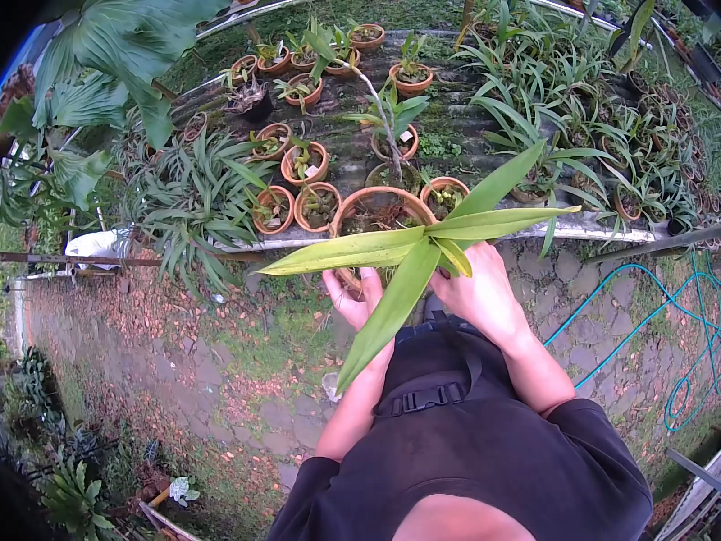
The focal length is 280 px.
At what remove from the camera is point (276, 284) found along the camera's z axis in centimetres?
150.0

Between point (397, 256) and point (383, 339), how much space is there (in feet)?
0.205

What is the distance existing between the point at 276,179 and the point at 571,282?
1.491 m

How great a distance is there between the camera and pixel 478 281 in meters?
0.264

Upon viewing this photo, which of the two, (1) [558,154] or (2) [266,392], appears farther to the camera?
(2) [266,392]

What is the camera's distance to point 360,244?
0.184 metres

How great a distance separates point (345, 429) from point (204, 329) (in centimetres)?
150.8

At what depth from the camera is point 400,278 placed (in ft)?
0.631

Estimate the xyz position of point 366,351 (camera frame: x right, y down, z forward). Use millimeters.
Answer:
(3, 48, 160)

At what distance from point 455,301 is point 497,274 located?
0.055m

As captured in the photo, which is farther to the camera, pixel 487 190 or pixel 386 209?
pixel 386 209

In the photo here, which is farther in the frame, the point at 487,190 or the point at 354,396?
the point at 354,396

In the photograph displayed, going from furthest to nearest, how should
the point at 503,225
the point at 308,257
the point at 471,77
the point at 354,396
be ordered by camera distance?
the point at 471,77 > the point at 354,396 > the point at 503,225 > the point at 308,257

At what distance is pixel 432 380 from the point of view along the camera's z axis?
350 mm

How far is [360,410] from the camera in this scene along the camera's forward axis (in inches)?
14.28

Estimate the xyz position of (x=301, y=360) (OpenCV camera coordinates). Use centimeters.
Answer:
(-32.9, 49.1, 144.5)

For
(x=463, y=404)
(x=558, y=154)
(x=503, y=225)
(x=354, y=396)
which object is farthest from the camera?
(x=558, y=154)

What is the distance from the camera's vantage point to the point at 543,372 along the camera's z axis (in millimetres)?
270

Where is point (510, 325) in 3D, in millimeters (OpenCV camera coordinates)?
(158, 58, 257)

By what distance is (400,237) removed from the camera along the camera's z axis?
197mm

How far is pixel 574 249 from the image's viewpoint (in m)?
1.181

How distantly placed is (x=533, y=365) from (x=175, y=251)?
90.4 cm

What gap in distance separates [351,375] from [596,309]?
5.333 ft
